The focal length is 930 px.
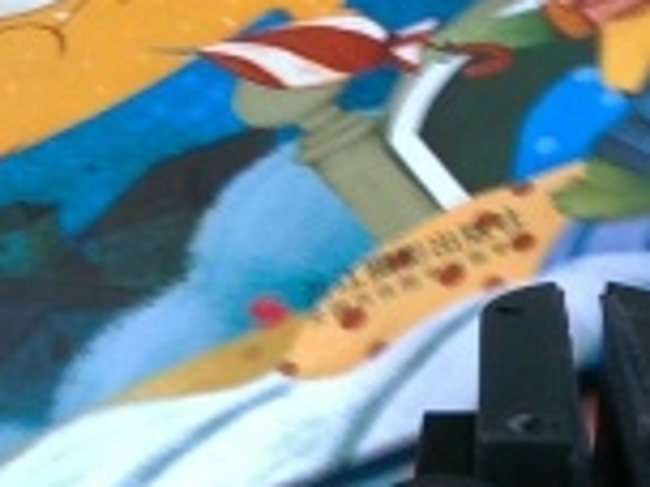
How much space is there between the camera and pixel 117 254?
13.2cm

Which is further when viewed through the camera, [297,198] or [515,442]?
[297,198]

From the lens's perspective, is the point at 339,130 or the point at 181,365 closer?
the point at 181,365

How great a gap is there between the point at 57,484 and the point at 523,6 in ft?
0.333

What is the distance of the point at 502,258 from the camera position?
110mm

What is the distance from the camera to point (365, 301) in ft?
0.368

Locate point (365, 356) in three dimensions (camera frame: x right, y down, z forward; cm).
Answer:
(0.5, 1.3, 10.6)

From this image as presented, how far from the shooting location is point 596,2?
14.8cm

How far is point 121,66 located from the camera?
0.169 m

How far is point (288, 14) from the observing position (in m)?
0.168

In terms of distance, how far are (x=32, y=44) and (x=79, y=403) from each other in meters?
0.087

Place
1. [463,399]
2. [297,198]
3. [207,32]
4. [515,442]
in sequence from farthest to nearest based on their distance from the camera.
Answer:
[207,32] > [297,198] > [463,399] > [515,442]

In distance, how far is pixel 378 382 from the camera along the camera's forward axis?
10.3 cm

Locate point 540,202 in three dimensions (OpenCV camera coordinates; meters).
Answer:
(0.028, -0.005, 0.116)

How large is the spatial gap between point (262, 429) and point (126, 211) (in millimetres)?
48

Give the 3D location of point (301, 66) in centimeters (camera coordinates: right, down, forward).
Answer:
(-0.3, -2.9, 15.5)

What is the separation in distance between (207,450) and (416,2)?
0.091m

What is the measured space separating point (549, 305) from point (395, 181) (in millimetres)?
41

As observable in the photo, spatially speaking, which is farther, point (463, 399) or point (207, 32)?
point (207, 32)

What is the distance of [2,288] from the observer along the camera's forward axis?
0.132 meters

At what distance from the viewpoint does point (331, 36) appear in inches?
6.32

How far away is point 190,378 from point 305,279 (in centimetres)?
1.9

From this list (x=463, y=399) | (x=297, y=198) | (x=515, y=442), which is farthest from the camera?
(x=297, y=198)
